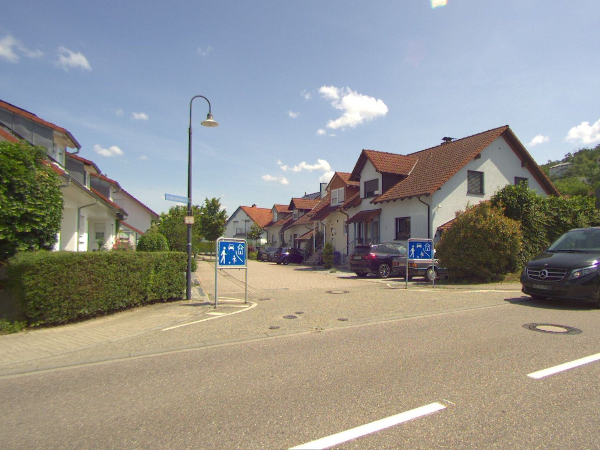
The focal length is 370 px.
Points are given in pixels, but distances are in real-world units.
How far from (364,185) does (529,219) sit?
12.4 m

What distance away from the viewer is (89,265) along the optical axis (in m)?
7.01

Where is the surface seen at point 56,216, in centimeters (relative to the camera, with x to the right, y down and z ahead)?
(-494, -15, 767)

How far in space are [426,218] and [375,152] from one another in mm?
6861

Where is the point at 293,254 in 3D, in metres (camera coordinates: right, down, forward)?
(-0.55, 2.57, 33.64)

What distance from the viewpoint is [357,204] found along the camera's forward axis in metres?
26.3

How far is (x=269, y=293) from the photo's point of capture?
1116 cm

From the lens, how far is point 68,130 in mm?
13571

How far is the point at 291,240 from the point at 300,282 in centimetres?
3130

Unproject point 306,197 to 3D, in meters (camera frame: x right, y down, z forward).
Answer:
(0.89, -3.24, 45.75)

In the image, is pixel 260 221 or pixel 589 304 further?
pixel 260 221

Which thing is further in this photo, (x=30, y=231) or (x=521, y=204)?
(x=521, y=204)

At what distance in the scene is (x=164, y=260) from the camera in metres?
9.29

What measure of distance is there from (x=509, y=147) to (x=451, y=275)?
13217 millimetres

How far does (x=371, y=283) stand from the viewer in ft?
43.3

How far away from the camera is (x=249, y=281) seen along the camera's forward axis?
15435 mm

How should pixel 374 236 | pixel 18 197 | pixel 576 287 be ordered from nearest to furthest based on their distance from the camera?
pixel 18 197 → pixel 576 287 → pixel 374 236

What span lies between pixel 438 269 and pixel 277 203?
36617 mm

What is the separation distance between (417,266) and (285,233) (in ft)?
107

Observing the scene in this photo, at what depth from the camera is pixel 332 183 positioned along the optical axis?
32259mm

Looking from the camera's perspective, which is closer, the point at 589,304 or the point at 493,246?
the point at 589,304

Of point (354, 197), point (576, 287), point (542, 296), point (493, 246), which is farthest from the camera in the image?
point (354, 197)

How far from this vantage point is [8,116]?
12735 millimetres
